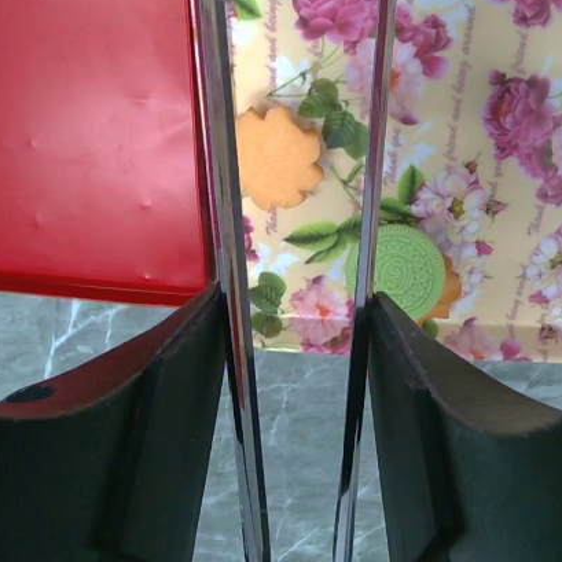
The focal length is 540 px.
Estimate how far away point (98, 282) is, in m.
0.273
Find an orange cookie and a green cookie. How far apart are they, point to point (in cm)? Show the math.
Orange cookie: at (281, 153), depth ≈ 21.7 cm
Green cookie: at (411, 272), depth ≈ 23.5 cm
Gap in the image plane ≈ 7.4 cm
Depth gap = 23.5 - 21.7 = 1.8 cm
Straight-line distance = sqrt(gap in the image plane^2 + depth gap^2) = sqrt(7.4^2 + 1.8^2) = 7.6 cm
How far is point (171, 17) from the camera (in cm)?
21.1
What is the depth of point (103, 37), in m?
0.216
